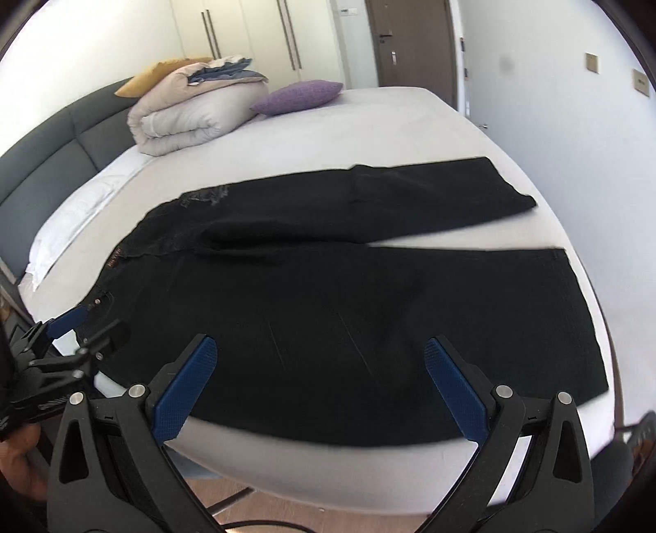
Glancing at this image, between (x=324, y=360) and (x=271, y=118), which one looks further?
(x=271, y=118)

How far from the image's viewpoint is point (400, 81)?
2475mm

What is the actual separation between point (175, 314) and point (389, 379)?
273 mm

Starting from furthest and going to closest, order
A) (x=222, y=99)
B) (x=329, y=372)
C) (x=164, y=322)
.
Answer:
(x=222, y=99) > (x=164, y=322) > (x=329, y=372)

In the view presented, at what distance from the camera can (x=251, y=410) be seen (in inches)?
7.56

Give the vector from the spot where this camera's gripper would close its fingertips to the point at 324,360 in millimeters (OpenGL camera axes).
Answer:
(1, -53, -86)

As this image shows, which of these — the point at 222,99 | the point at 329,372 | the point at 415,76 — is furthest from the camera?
the point at 415,76

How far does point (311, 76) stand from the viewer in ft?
7.043

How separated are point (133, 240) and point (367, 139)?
0.699 metres

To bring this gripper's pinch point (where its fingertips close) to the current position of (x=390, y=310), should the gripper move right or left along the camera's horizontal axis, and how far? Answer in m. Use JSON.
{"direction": "right", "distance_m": 0.065}

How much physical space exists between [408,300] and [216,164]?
2.667 ft

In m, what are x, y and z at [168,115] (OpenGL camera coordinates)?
(-0.882, 0.840, -1.073)

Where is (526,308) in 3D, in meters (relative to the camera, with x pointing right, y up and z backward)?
(0.213, -0.050, -0.197)

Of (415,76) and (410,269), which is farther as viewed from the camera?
(415,76)

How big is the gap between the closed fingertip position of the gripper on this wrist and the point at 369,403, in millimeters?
102

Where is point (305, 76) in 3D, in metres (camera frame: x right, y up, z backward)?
(-0.182, 1.958, -2.148)

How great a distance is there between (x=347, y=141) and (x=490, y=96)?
1.934 metres

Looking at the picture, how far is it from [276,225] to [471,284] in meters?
0.265

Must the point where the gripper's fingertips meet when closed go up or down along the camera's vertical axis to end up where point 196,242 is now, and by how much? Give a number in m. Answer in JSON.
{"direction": "up", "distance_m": 0.068}

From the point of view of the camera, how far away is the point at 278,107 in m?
1.196

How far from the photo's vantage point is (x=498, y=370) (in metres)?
0.168

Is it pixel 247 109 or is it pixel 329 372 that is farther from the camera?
pixel 247 109

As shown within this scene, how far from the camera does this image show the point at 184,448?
17.0 centimetres

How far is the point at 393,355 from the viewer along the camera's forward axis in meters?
0.205

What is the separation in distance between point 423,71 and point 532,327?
337.8 centimetres

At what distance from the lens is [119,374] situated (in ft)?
0.756

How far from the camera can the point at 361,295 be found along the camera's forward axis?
257 millimetres
